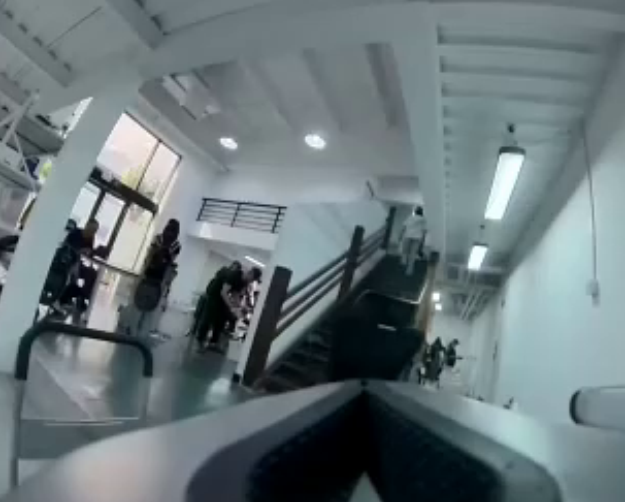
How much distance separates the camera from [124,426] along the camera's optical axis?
1.03 meters

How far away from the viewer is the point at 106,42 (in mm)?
2317

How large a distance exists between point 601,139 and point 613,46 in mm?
608

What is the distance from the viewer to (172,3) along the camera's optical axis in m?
1.81

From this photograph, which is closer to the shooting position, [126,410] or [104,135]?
[126,410]

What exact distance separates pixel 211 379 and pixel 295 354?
968 millimetres

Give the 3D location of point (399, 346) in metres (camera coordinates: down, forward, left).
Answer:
(0.493, 1.518, -0.431)

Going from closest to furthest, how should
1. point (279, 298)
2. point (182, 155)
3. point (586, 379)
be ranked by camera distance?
point (586, 379)
point (279, 298)
point (182, 155)

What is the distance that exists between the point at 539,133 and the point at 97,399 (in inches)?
142.04

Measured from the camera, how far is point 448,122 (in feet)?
7.24

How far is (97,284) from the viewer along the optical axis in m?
3.91

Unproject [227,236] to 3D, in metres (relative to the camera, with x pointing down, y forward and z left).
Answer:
(-0.225, 5.048, 1.369)

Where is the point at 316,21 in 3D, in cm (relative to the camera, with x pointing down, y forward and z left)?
(-128.2, 150.3, 1.8)

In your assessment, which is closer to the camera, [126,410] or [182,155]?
[126,410]

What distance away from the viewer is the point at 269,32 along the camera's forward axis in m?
1.67

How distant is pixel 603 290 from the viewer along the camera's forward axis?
1308 millimetres

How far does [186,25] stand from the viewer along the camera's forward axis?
2.01 meters

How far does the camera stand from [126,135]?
4.62 meters

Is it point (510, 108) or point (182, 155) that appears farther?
point (182, 155)

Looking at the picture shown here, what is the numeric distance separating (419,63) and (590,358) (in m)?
2.06

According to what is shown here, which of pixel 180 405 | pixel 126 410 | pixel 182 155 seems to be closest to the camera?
pixel 126 410

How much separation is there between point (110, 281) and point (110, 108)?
2701 millimetres

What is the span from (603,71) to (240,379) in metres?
3.88
